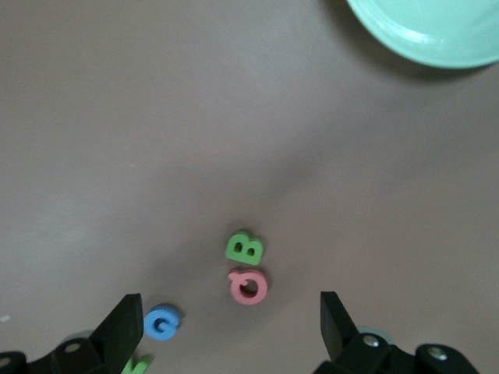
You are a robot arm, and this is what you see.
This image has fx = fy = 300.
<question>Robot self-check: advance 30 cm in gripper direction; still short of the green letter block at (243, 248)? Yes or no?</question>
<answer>No</answer>
